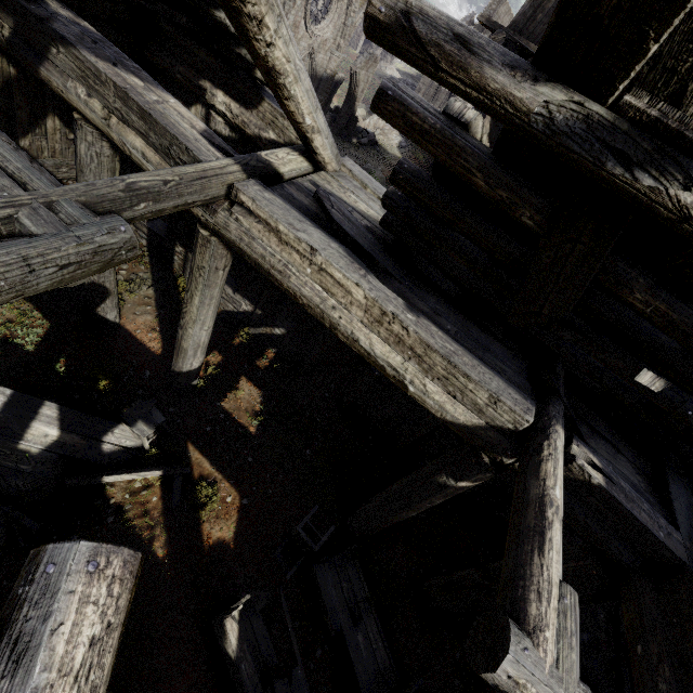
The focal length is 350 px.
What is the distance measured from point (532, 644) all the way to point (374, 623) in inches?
197

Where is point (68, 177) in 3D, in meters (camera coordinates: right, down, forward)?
(-5.88, -3.59, 7.33)

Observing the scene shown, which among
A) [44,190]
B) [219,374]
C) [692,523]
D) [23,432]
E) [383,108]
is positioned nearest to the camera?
[383,108]

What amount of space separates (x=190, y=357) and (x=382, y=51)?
52601 mm

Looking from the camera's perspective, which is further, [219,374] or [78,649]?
[219,374]

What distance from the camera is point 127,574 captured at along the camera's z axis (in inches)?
58.9

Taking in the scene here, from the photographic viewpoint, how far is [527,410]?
3898 mm

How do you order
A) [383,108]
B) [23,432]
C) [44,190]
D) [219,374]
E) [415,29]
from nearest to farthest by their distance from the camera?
[415,29]
[383,108]
[44,190]
[23,432]
[219,374]

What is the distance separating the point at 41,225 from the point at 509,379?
477 centimetres

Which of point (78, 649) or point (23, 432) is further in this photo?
point (23, 432)

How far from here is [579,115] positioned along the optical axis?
1499 millimetres

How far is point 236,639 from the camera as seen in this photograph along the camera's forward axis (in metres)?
5.13

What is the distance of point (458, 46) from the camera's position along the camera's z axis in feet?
5.11

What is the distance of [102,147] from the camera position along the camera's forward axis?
496 cm

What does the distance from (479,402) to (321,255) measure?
8.09ft

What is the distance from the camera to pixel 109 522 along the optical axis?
5.82m

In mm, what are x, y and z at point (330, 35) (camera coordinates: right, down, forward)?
(-713, -14129, 15727)

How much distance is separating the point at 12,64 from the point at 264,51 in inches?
210

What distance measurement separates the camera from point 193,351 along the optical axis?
6.67 meters

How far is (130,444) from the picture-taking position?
6664 millimetres

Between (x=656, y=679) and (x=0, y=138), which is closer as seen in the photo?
(x=0, y=138)

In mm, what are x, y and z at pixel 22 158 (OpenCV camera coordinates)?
(-2663, -1543, 2846)

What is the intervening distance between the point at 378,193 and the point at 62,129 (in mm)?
6263
